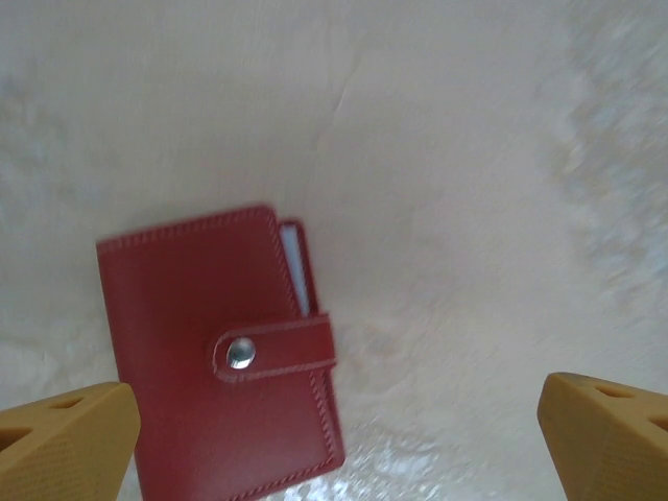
Which has the larger depth value, the spot at pixel x=616, y=41 or the spot at pixel x=177, y=200?
The spot at pixel x=616, y=41 is the more distant one.
Quick one: depth of the spot at pixel x=211, y=41? (Unit: mm) No need to be exact.
Roughly 182 mm from the viewpoint.
Estimate depth: the spot at pixel x=354, y=276. (Unit: mm) No need to be exact.
Close to 177 mm.
Could you estimate how far the spot at pixel x=204, y=448 is from the camera? (Unit: mm) No need to be exact.
Close to 145 mm.
Camera distance of the spot at pixel x=254, y=370? (Unit: mm) No need to be exact.
145 mm.
Find the real distance, not the image one, between the spot at pixel x=204, y=448 and the spot at pixel x=254, y=370. (Unit: mm) No need to be exact.
Estimated: 34 mm.
